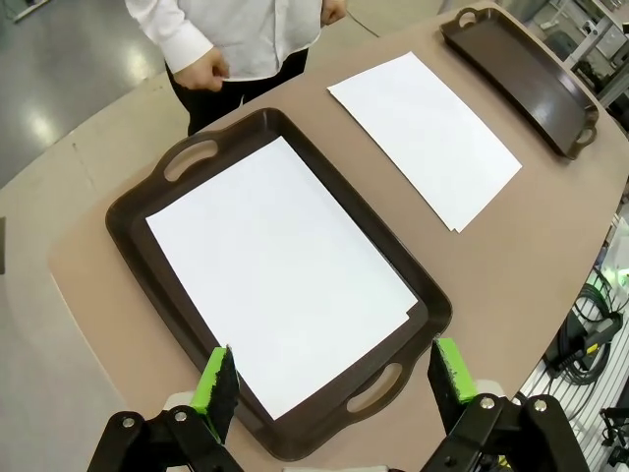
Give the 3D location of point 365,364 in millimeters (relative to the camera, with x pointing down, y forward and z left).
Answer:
(138, 421, -57)

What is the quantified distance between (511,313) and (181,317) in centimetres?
46.2

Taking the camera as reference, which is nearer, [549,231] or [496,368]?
[496,368]

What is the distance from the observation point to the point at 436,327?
436mm

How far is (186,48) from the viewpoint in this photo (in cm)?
47.0

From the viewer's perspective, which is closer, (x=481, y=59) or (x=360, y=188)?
(x=360, y=188)

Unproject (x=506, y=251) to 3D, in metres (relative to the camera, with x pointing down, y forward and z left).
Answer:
(-0.002, 0.502, -0.293)

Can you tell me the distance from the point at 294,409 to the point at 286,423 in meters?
0.020

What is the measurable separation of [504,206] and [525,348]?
23.1cm

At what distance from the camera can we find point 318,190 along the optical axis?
0.474 m

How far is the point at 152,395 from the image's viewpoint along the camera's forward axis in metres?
0.371

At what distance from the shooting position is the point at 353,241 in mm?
462

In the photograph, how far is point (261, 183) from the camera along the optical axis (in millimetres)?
465

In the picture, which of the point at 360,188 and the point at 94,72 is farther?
the point at 94,72

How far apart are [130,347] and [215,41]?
20.71 inches

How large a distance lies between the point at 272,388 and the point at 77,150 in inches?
57.53

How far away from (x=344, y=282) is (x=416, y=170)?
20.9cm

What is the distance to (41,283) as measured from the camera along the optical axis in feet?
3.600

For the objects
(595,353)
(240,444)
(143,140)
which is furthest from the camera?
(143,140)

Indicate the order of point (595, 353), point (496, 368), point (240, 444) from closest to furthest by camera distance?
1. point (240, 444)
2. point (496, 368)
3. point (595, 353)

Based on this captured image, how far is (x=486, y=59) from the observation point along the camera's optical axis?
24.74 inches

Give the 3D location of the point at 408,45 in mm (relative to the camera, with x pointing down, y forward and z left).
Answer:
(-406, 599, -175)

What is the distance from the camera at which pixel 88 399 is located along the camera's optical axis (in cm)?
102.7
